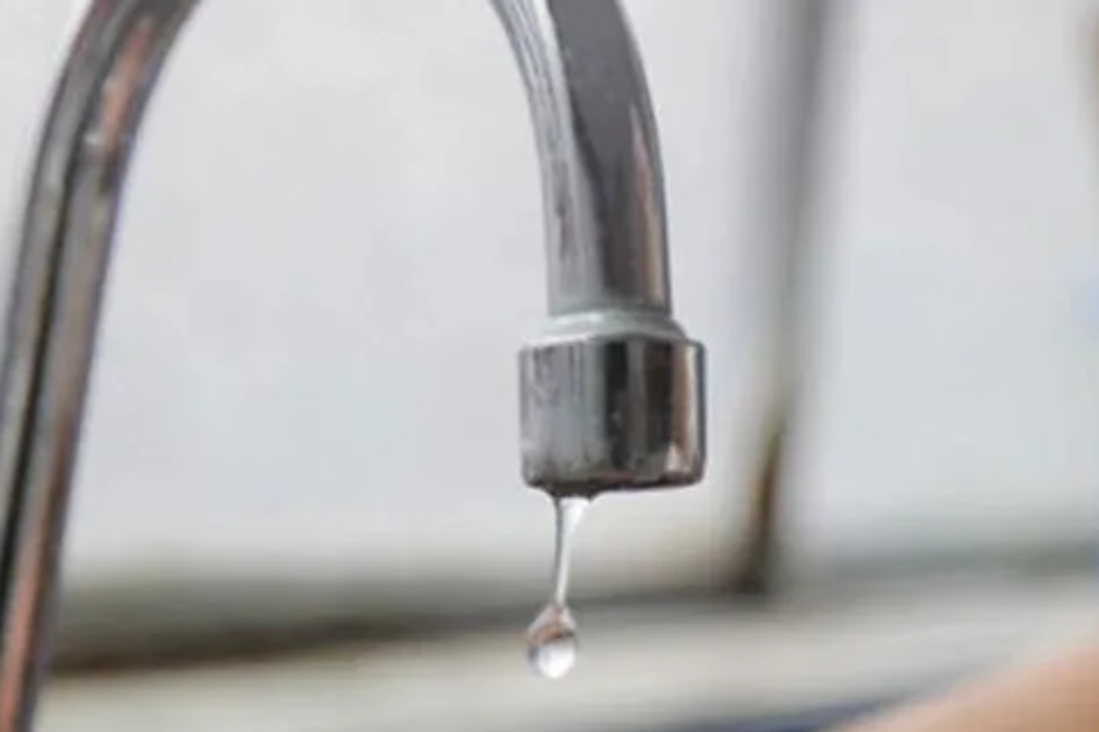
**Question:** So how far away from us is the falling water drop in this picture? Reply in plain English.
**Answer:** About 0.534 metres from the camera.

**Question:** What is the distance between point column 33, row 566 and the falling water drop near column 557, row 607, measured point to point? Reply in plain English.
**Answer:** About 0.092 metres apart.

**Question:** What's the depth of point column 71, row 258 in this frame? Reply in plain English.
**Answer:** Maybe 0.572 metres.

**Question:** How far away does point column 110, row 106 sit from the point where this was shot? Reply in plain English.
**Answer:** About 0.562 metres from the camera.

**Question:** quick q: point column 33, row 566 under 1.3 metres from the cam?
**Answer:** yes

